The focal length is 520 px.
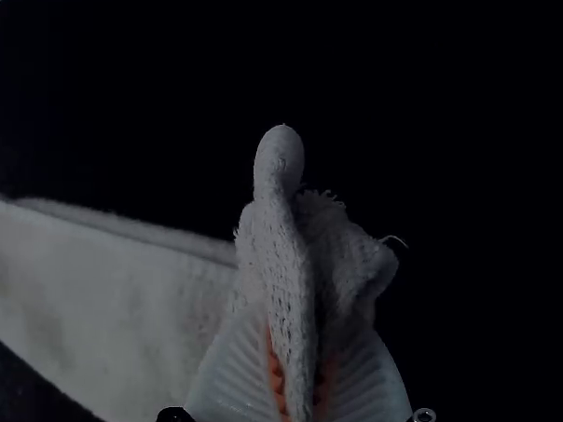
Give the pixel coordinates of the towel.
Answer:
(111, 295)

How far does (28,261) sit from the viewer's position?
0.988 feet

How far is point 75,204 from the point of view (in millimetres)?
303

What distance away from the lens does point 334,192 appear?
0.750ft

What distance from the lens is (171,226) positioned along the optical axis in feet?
0.859

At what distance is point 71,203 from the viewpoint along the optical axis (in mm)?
305

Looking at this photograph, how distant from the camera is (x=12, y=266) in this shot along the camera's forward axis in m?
0.304

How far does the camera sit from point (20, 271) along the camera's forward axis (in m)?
0.303

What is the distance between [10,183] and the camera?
0.351 metres
